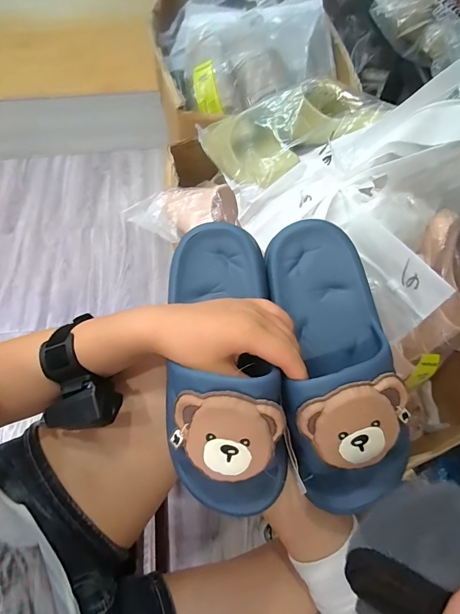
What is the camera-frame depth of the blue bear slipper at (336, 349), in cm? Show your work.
Opposite edges: (304, 219), (366, 509)
Actual size across the line of sight ≈ 26.2 cm
Size in the image = √((366 - 304)² + (509 - 219)²) = 297 px
Focal length ≈ 360 px
Depth = focal length · actual size / size in the image = 360 · 26.2 / 297 = 31.8 cm
